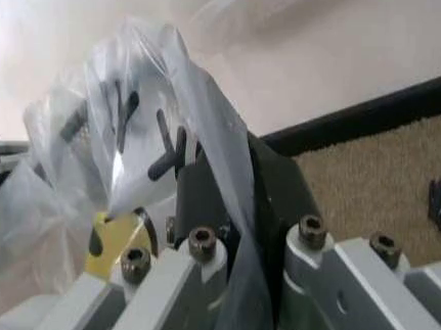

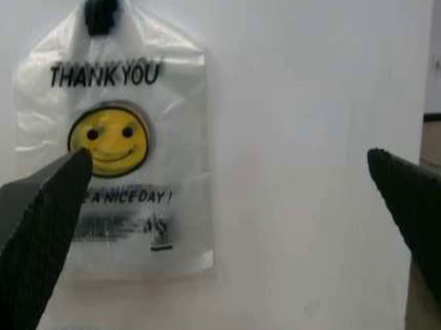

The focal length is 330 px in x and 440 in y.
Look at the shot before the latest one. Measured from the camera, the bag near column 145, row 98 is 14.2 cm away.
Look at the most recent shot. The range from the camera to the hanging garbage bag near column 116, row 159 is 53.4 cm.
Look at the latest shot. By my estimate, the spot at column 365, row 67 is 55.3 cm from the camera.
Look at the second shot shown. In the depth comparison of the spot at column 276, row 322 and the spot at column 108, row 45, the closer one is the spot at column 108, row 45.
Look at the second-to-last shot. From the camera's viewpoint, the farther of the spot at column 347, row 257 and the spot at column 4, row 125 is the spot at column 4, row 125.
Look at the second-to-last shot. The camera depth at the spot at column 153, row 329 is 6.2 cm.
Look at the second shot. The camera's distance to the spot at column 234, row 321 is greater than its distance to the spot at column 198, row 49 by 10.9 cm.
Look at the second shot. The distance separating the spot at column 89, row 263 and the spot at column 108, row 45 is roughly 28.1 cm.
